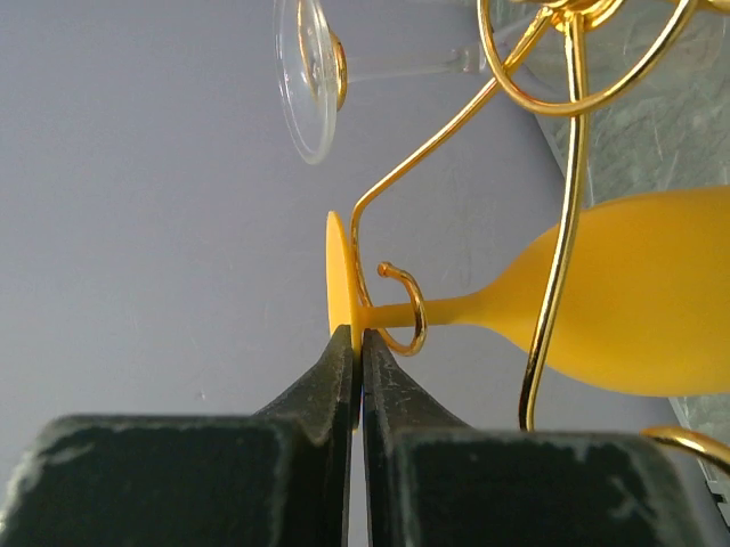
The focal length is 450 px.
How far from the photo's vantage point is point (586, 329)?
0.142 metres

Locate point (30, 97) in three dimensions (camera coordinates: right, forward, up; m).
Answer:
(-0.298, 0.394, 0.160)

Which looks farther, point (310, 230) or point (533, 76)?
point (533, 76)

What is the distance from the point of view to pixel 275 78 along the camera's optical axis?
1.552 ft

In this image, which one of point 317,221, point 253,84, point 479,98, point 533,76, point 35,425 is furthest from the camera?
point 533,76

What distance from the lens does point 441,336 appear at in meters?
0.418

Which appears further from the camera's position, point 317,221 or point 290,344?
point 317,221

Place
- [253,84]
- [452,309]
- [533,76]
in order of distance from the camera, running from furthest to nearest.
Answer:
[533,76] → [253,84] → [452,309]

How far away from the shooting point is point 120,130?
1.325 ft

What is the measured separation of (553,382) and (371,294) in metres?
0.201

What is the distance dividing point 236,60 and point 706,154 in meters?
0.445

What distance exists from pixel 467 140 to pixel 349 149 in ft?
0.477

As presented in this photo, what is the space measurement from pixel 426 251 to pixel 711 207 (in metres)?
0.303

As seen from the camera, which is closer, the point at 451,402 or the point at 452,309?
the point at 452,309

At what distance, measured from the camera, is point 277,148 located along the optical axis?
1.449ft

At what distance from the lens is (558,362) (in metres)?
0.153

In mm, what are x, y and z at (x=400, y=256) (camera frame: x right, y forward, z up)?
(36, 436, 19)

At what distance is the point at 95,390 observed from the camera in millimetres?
324

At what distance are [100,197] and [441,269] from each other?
0.315 meters

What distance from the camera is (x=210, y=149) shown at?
42.2 cm

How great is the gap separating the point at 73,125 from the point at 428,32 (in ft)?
1.380

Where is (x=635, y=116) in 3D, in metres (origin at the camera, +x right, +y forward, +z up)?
(0.249, 0.404, 0.146)

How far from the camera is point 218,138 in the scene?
42.8 centimetres
